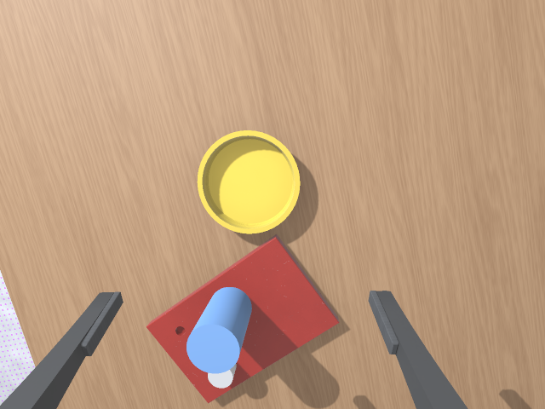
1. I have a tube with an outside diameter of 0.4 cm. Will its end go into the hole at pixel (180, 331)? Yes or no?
yes
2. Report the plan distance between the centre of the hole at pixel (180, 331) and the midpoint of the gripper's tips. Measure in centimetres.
approximately 9.9 cm
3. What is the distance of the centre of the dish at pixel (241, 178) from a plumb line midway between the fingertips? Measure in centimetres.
approximately 3.8 cm
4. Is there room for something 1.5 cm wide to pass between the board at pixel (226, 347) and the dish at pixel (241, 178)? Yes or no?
no
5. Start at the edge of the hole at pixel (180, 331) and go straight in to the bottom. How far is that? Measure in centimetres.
approximately 0.3 cm
